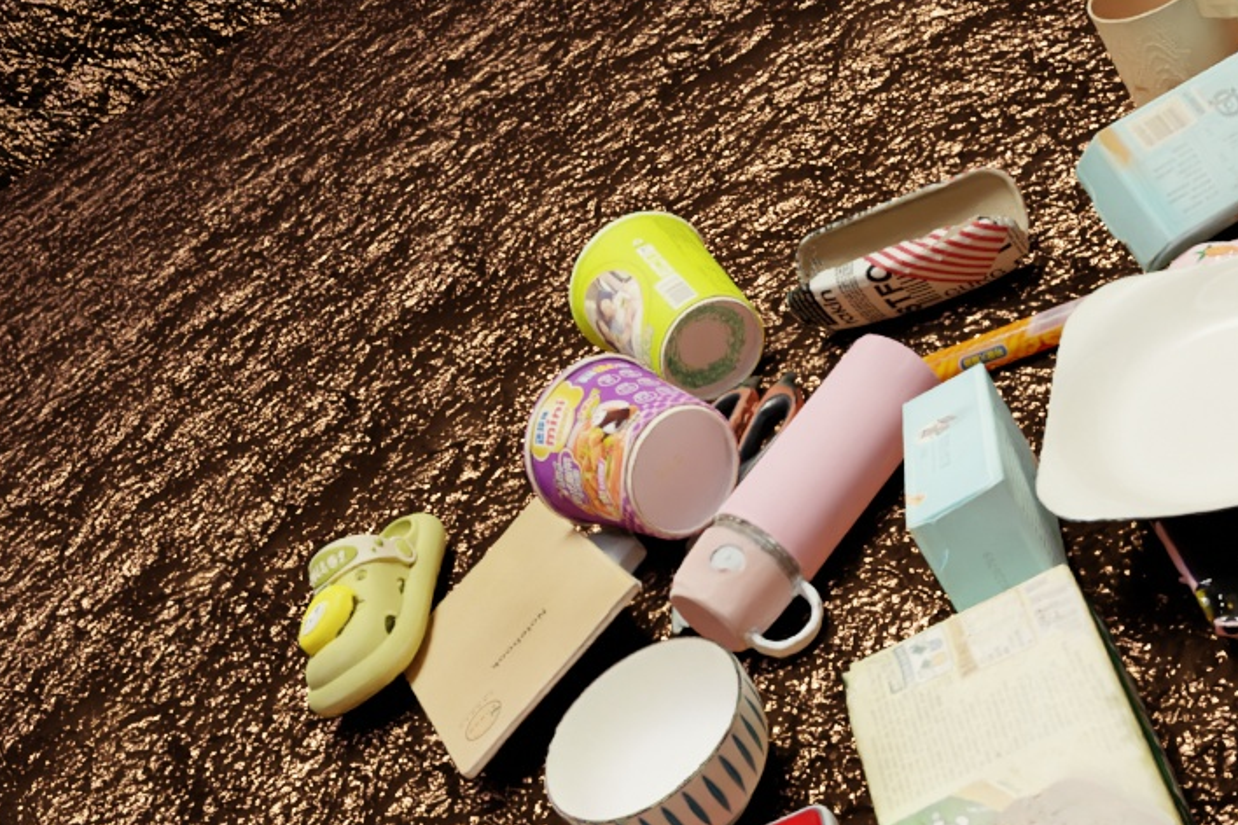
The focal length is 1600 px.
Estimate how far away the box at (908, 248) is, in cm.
104.8
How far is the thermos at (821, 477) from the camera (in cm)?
91.1
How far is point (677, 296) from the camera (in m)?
1.065
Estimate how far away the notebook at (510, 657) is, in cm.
99.7
